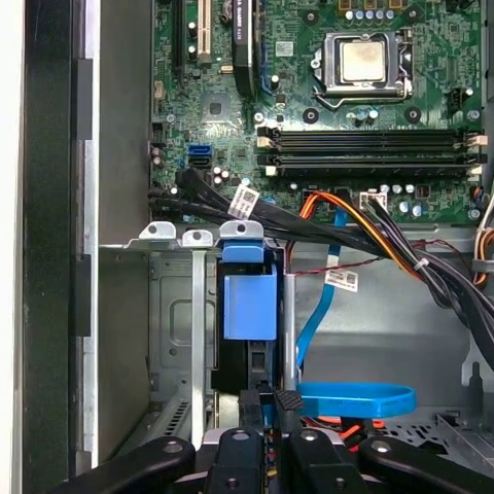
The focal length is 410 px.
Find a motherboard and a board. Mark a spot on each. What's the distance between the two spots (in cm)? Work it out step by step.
Motherboard: pixel (288, 98), depth ≈ 30.9 cm
Board: pixel (204, 112), depth ≈ 31.2 cm
Gap across the image ≈ 6.5 cm
Depth gap = 31.2 - 30.9 = 0.3 cm
Straight-line distance = √(gap across the image² + depth gap²) = √(6.5² + 0.3²) = 6.5 cm
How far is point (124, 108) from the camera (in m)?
0.244
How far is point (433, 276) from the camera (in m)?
0.246
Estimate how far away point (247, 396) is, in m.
0.156
